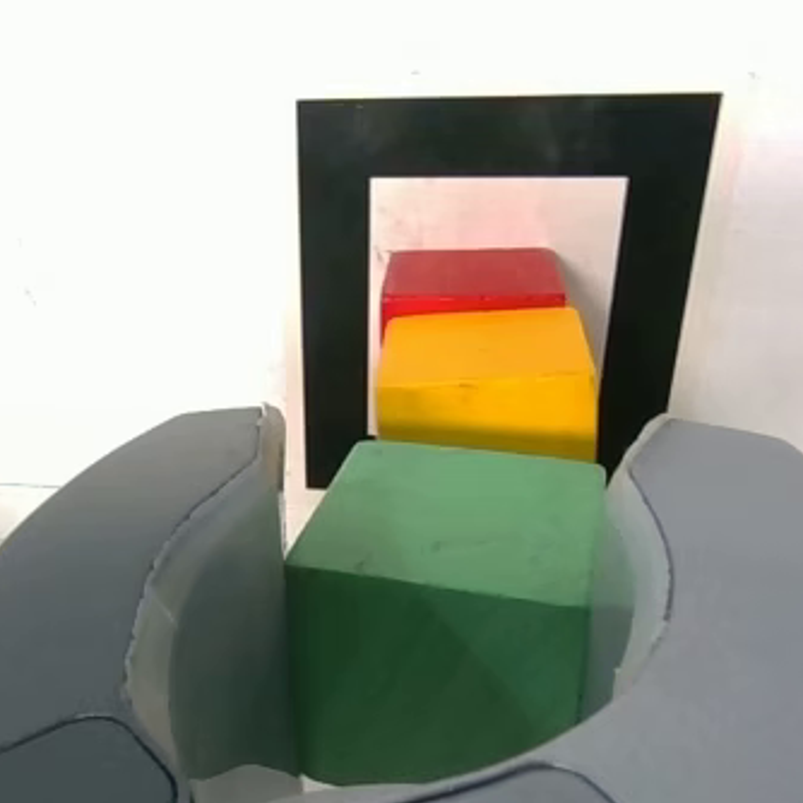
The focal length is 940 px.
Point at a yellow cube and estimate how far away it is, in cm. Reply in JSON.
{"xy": [489, 383], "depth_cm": 17.1}
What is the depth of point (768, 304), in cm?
23.1
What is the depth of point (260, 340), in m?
0.258
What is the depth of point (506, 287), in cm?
20.7
